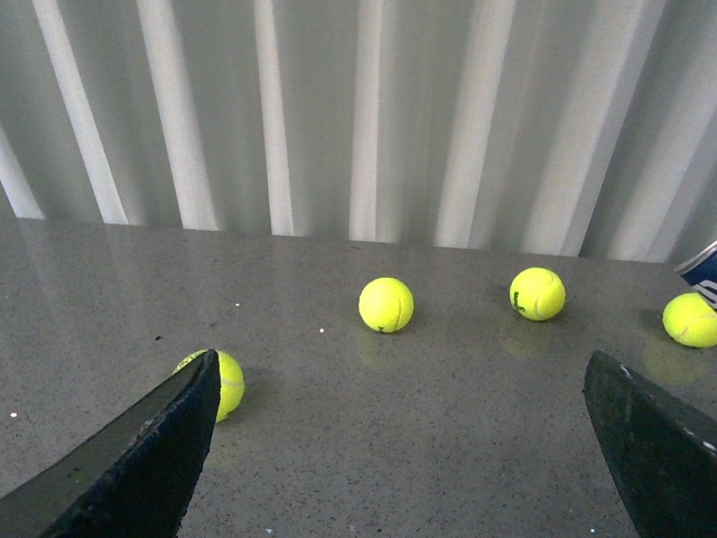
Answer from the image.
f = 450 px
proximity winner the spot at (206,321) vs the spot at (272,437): spot at (272,437)
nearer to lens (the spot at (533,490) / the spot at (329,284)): spot at (533,490)
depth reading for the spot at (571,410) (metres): 0.465
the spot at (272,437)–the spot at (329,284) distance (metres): 0.276
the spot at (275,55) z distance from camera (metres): 0.610
